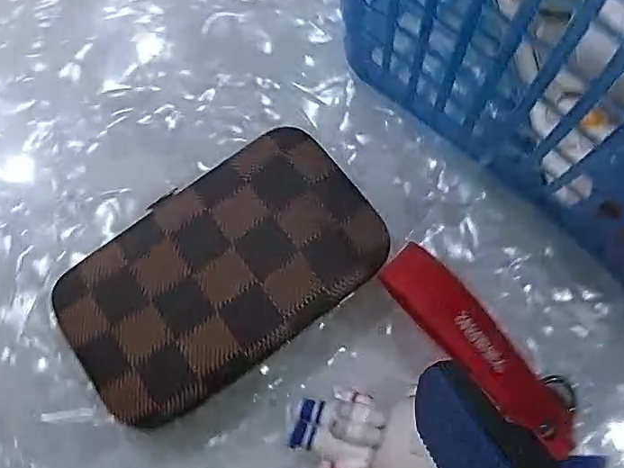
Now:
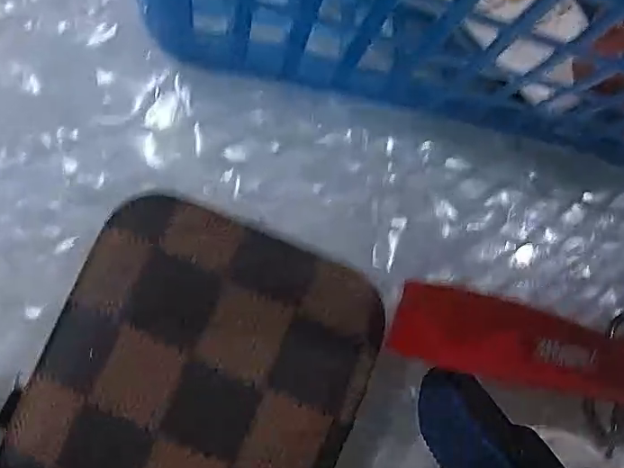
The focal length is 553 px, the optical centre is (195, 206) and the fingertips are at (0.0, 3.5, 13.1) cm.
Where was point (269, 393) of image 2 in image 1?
[299, 254]
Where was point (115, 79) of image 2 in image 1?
[314, 65]
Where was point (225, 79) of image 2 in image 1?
[376, 95]
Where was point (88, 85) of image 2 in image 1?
[297, 62]
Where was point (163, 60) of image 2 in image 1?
[347, 68]
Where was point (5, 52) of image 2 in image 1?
[258, 20]
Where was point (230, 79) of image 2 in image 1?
[379, 96]
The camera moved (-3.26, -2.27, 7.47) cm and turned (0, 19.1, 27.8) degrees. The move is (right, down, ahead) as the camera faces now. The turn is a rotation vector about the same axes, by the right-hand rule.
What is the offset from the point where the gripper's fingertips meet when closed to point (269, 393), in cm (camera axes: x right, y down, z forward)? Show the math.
Same point in image 1: (299, 254)
Lens distortion: small
With the camera's turn undone = (299, 254) rotated by (0, -19.1, -27.8) degrees = (130, 244)
Parallax in y = 244 − 393 = -149 px
Pixels from centre = 244 − 206 = 38 px
Depth = (focal length × move down − pixels from centre × move ahead) / parallax = (553 × (-2.27) − 38 × 7.47) / (-149) = (-1255.31 − 283.86) / (-149) = -1539.17 / (-149) = 10.3 cm
Right of the camera = (x − centre x) × depth / focal length = (269 − 195) × 10.3 / 553 = 1.4 cm
Down from the camera = (y − centre y) × depth / focal length = (393 − 206) × 10.3 / 553 = 3.5 cm
From the fingertips = (right, down, depth) − fingertips = (1.4, 3.5, 10.3) − (0.0, 3.5, 13.1) = (1.4, 0.0, -2.8) cm
Is that point where the fingertips would close? maybe
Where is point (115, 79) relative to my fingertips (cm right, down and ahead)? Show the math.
Same point in image 1: (314, 65)
Lens distortion: too large to triangulate
Depth by eye ≈ 13.7 cm
Right of the camera = (x − centre x) × depth / focal length = (115 − 195) × 13.7 / 553 = -2.0 cm
Down from the camera = (y − centre y) × depth / focal length = (79 − 206) × 13.7 / 553 = -3.1 cm
From the fingertips = (right, down, depth) − fingertips = (-2.0, -3.1, 13.7) − (0.0, 3.5, 13.1) = (-2.0, -6.6, 0.6) cm
Is that point where the fingertips would close? no
